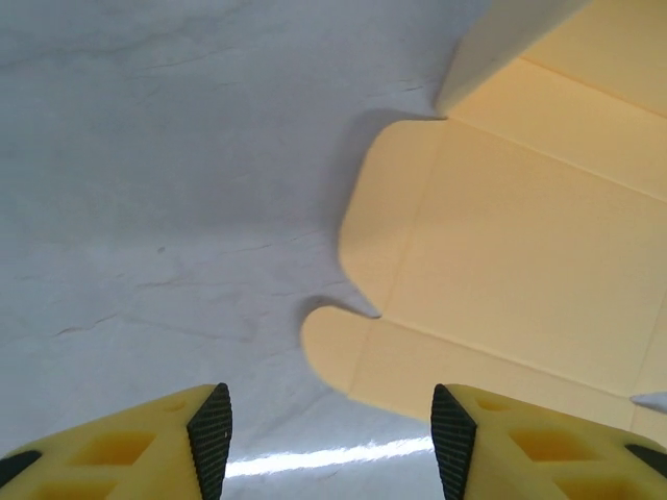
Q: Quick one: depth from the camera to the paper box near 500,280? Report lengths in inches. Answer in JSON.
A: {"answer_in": 7.9}
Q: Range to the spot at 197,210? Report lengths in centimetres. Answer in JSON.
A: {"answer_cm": 18.7}
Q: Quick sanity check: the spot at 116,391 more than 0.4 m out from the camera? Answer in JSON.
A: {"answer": false}
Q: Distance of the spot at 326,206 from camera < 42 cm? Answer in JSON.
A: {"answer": true}
